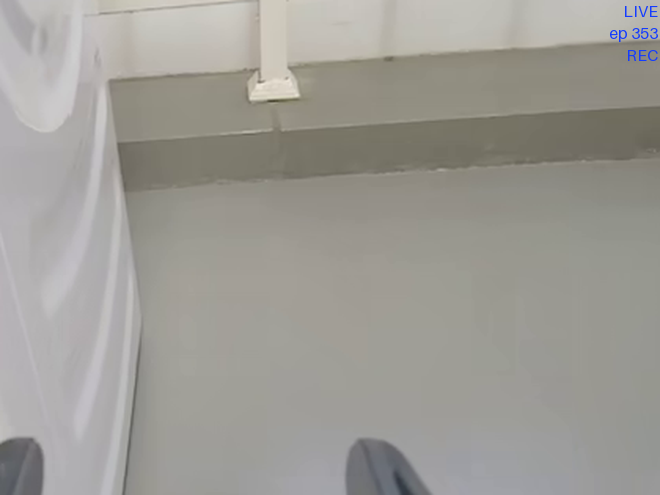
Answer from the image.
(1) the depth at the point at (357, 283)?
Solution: Roughly 862 millimetres
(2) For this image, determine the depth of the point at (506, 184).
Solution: Roughly 1049 millimetres
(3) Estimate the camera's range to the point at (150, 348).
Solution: Roughly 759 millimetres
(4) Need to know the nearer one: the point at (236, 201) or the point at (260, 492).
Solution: The point at (260, 492)
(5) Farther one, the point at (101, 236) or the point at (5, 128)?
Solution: The point at (101, 236)
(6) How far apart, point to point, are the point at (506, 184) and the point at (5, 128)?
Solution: Roughly 803 millimetres
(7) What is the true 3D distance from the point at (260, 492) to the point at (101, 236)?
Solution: Roughly 246 millimetres
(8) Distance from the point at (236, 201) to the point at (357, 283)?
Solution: Roughly 233 millimetres
